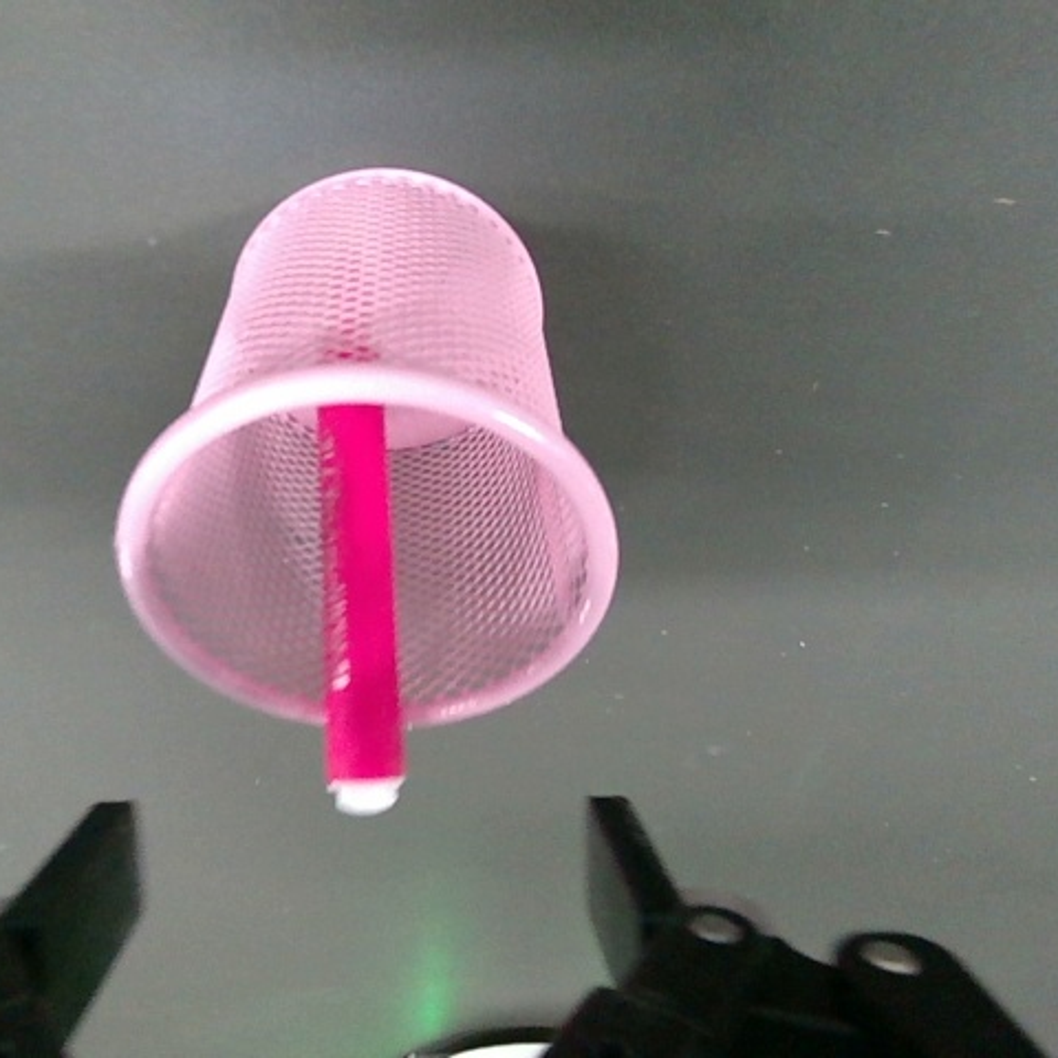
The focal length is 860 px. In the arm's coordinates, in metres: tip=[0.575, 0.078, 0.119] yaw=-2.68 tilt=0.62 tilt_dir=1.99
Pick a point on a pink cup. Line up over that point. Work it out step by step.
Pink cup: at (468, 309)
Spot straight below the gripper: (368, 812)
Gap right in the image ~ 0.020 m
Gap up in the image ~ 0.084 m
Image right, in the arm's axes = (cos(yaw), sin(yaw)) = (cos(-2.68), sin(-2.68)) = (-0.895, -0.445)
Image up, in the arm's axes = (-sin(yaw), cos(yaw)) = (0.445, -0.895)
Move = gap right * image right + gap up * image up = 0.020 * (-0.895, -0.445) + 0.084 * (0.445, -0.895) = (0.019, -0.084) m
Goal = tip + move = (0.575, 0.078) + (0.019, -0.084) = (0.594, -0.006) m
Length of the move = sqrt(0.019**2 + (-0.084)**2) = 0.086 m
Lined up before moving (within 0.02 m)? 0.086 >= 0.02, so no
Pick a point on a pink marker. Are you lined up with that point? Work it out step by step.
Pink marker: at (360, 596)
Spot straight below the gripper: (368, 812)
Gap right in the image ~ -0.001 m
Gap up in the image ~ 0.040 m
Image right, in the arm's axes = (cos(yaw), sin(yaw)) = (cos(-2.68), sin(-2.68)) = (-0.895, -0.445)
Image up, in the arm's axes = (-sin(yaw), cos(yaw)) = (0.445, -0.895)
Move = gap right * image right + gap up * image up = -0.001 * (-0.895, -0.445) + 0.040 * (0.445, -0.895) = (0.019, -0.035) m
Goal = tip + move = (0.575, 0.078) + (0.019, -0.035) = (0.594, 0.043) m
Length of the move = sqrt(0.019**2 + (-0.035)**2) = 0.040 m
Lined up (within 0.02 m)? 0.040 >= 0.02, so no
